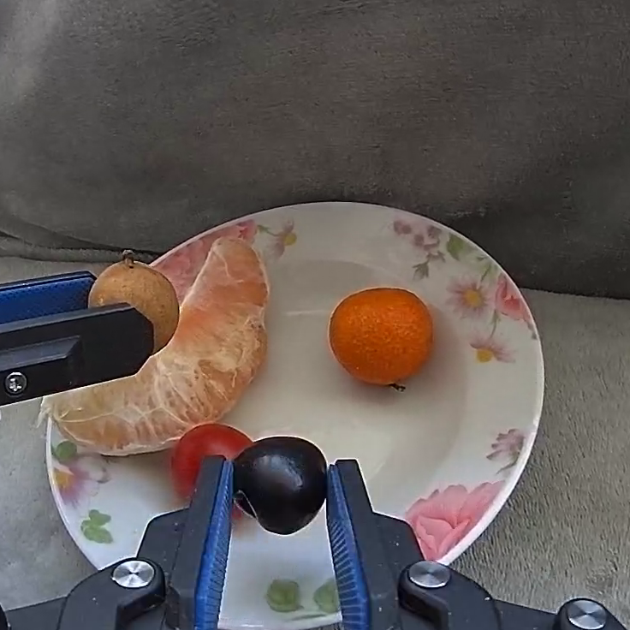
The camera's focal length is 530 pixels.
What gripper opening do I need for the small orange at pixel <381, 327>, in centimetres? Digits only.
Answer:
3.6
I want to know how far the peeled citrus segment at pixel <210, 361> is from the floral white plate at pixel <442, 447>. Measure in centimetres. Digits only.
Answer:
8.6
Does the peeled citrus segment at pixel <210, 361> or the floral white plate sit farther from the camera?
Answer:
peeled citrus segment
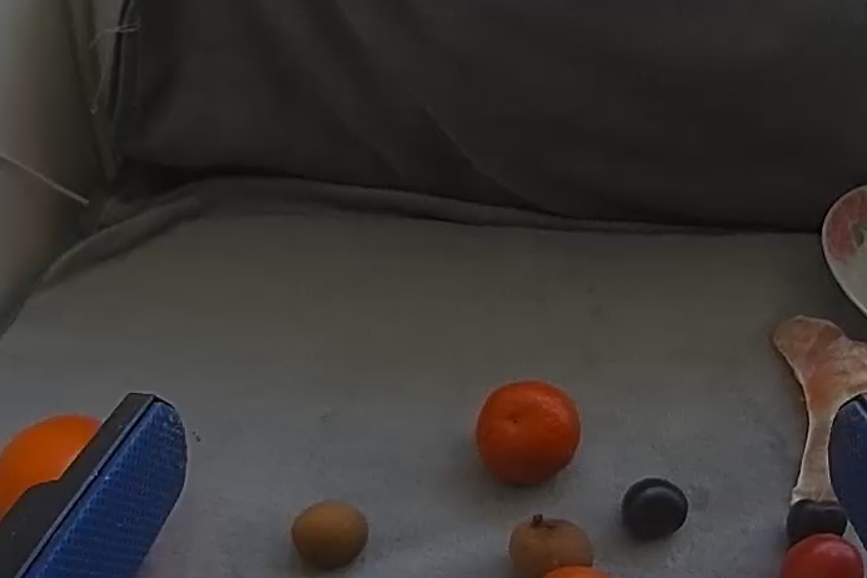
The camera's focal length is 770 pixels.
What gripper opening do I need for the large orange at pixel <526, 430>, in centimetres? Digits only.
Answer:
4.0
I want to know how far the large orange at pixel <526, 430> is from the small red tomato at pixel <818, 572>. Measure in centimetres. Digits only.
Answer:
12.0
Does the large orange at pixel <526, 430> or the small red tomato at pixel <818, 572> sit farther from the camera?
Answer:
large orange
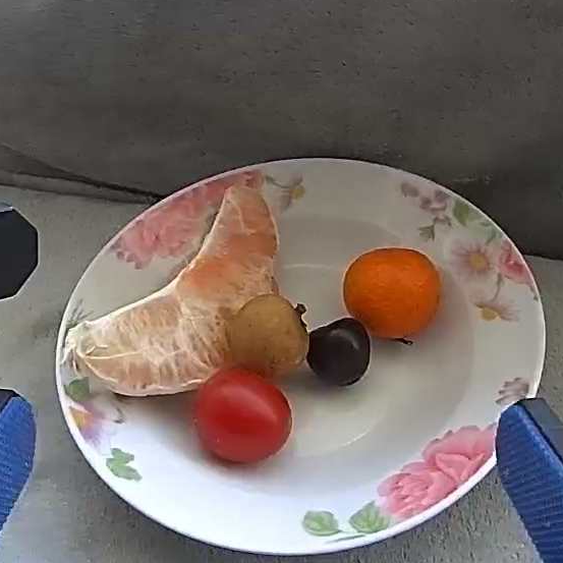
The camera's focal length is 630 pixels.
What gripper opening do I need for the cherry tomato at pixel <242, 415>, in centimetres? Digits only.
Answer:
3.3
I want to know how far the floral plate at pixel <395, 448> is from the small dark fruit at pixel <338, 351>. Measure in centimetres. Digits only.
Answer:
4.0
